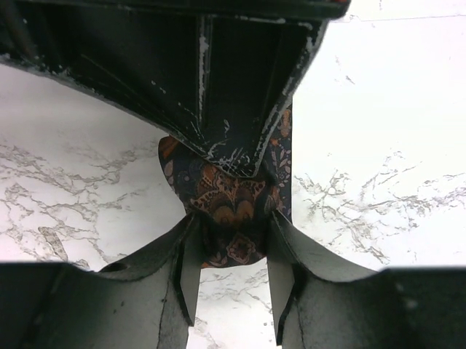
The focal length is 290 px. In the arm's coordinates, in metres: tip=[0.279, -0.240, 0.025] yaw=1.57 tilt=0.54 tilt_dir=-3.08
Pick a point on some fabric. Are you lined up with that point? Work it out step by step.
Fabric: at (234, 206)
Spot straight below the gripper: (234, 211)
Error right in the picture ≈ 0.001 m
Error up in the picture ≈ 0.014 m
Picture right, in the arm's axes = (cos(yaw), sin(yaw)) = (cos(1.57), sin(1.57)) = (0.001, 1.000)
Picture up, in the arm's axes = (-sin(yaw), cos(yaw)) = (-1.000, 0.001)
Move = error right × picture right + error up × picture up = 0.001 × (0.001, 1.000) + 0.014 × (-1.000, 0.001) = (-0.014, 0.001) m
New position = tip + move = (0.279, -0.240) + (-0.014, 0.001) = (0.265, -0.239) m
Length of the move = √((-0.014)² + 0.001²) = 0.014 m
Lined up (within 0.02 m)? 0.014 < 0.02, so yes
